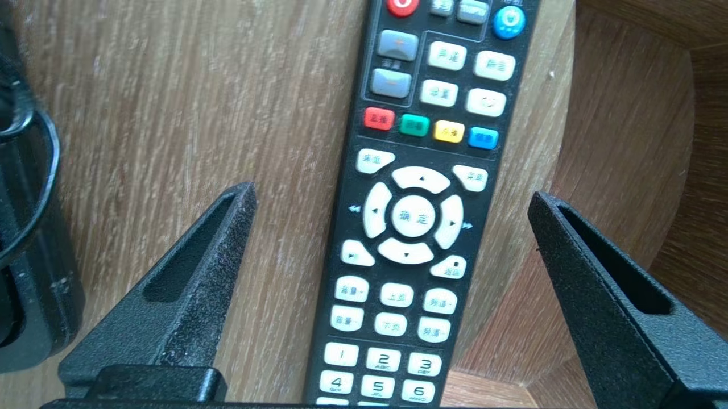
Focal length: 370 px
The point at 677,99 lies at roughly 0.237 metres from the camera.
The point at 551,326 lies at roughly 0.276 metres from the camera.
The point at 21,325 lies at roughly 0.107 metres from the camera.
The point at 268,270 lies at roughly 0.142 metres from the camera.
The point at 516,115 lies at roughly 0.131 metres from the camera.
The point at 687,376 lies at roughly 0.063 metres from the camera.
